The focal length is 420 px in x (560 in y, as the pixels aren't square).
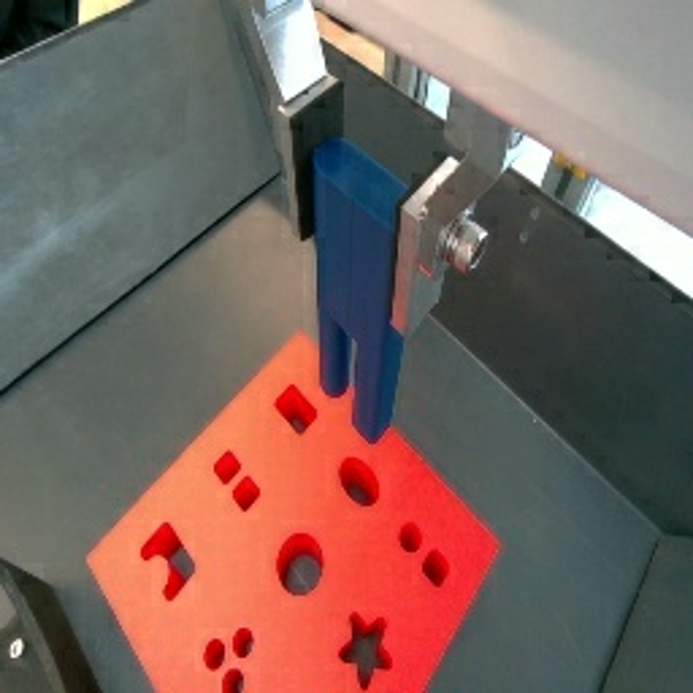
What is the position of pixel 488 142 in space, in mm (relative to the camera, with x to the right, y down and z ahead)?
(35, -35, 97)

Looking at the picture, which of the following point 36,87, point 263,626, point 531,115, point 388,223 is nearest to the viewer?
point 531,115

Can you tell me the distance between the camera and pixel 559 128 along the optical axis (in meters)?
0.07

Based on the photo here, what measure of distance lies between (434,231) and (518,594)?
13.32 inches

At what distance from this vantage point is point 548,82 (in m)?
0.07

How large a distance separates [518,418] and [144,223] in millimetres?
451

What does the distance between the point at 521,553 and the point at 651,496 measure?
0.416ft

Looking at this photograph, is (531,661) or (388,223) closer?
(388,223)

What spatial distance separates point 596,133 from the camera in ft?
0.21

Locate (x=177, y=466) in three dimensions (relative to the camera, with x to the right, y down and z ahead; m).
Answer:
(-0.135, 0.076, 0.351)

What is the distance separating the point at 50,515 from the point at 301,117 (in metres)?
0.39

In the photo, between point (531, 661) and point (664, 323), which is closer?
point (664, 323)

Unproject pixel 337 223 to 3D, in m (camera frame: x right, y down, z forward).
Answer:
(-0.001, -0.030, 0.137)

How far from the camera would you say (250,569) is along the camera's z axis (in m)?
0.32

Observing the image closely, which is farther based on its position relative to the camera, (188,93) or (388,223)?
(188,93)

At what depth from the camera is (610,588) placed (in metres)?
0.36

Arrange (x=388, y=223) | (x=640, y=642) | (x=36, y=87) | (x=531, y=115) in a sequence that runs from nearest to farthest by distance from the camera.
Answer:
(x=531, y=115)
(x=388, y=223)
(x=640, y=642)
(x=36, y=87)

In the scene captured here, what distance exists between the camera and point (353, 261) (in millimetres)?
139

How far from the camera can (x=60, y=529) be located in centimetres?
37.3

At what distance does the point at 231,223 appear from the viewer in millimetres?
546

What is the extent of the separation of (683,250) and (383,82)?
429 millimetres

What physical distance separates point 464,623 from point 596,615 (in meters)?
0.12

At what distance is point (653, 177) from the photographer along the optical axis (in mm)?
60
